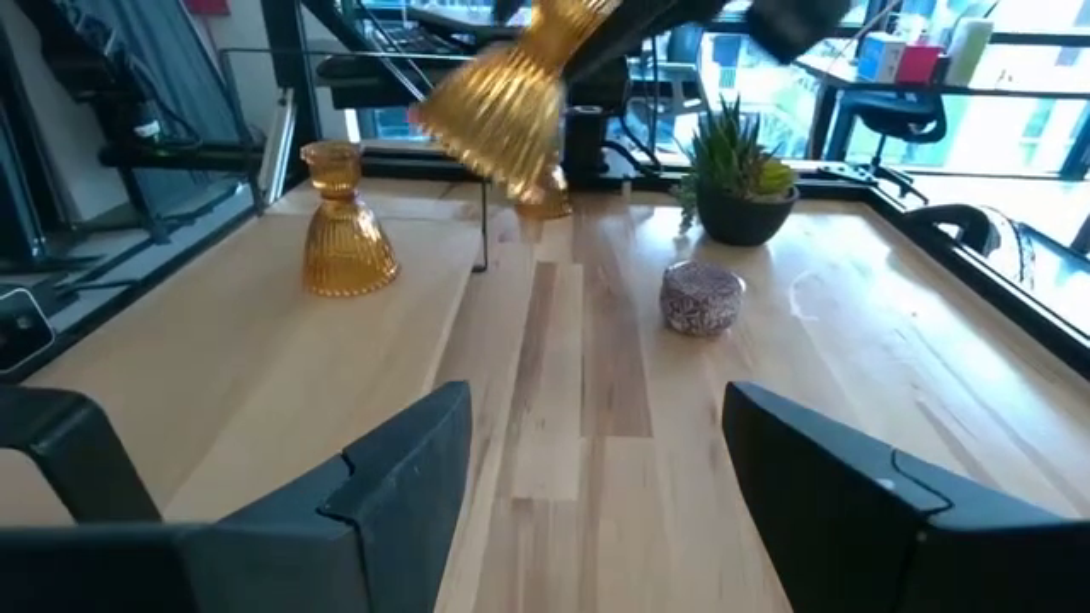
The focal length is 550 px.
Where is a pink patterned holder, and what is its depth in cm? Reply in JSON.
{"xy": [702, 292], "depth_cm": 41.0}
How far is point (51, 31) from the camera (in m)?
0.668
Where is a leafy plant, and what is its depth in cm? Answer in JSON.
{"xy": [740, 171], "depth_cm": 54.0}
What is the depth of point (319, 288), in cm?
36.5
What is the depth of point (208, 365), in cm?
30.3
